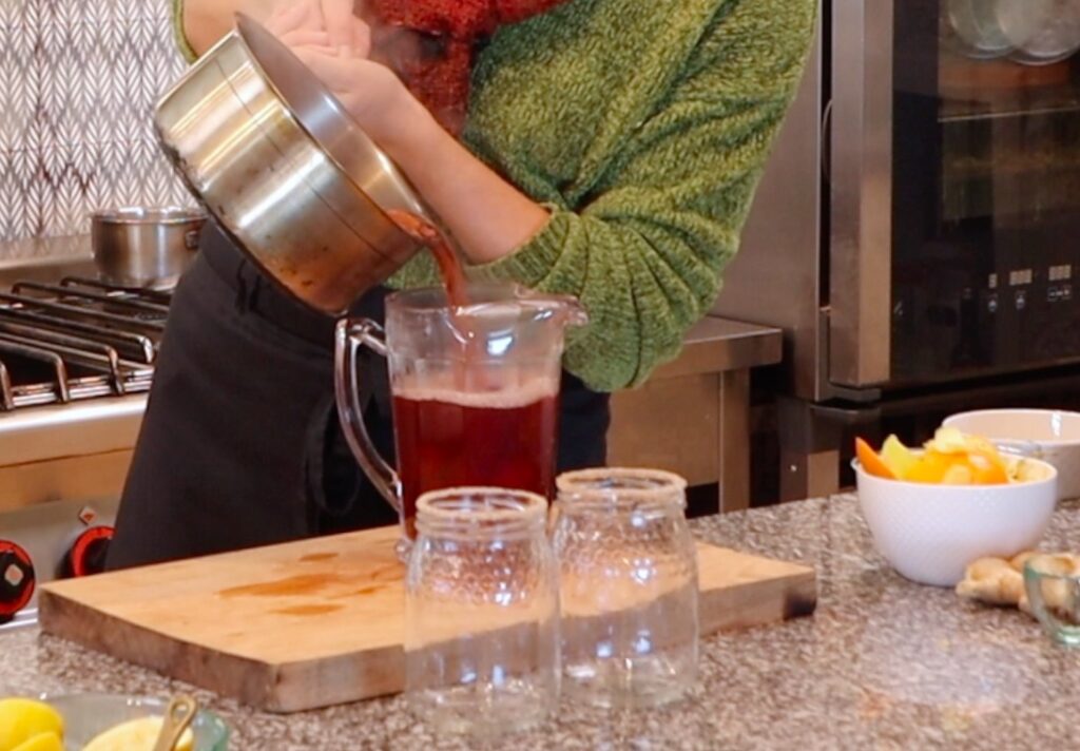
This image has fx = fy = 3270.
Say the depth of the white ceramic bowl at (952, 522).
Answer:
The depth is 2.50 m.
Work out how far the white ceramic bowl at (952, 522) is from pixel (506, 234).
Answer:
Roughly 0.43 m.
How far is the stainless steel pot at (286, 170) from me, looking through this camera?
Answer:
It's about 2.39 m away.
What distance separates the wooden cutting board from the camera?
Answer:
Roughly 2.35 m.
